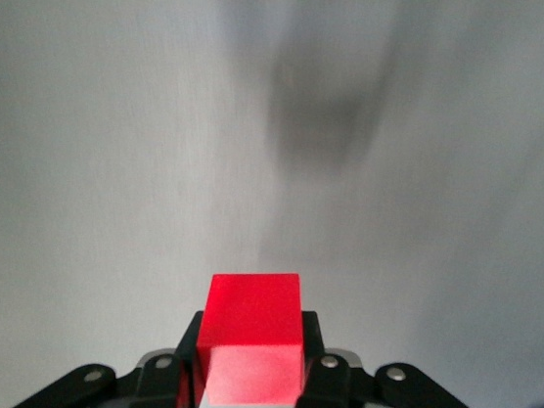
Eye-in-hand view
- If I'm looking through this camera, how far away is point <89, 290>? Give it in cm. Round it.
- 26 centimetres
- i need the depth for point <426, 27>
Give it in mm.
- 167 millimetres
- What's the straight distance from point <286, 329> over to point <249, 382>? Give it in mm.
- 23 millimetres
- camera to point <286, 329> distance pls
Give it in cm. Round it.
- 13 centimetres
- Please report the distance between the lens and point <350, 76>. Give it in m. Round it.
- 0.18 metres
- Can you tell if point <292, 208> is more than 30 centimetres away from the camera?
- no
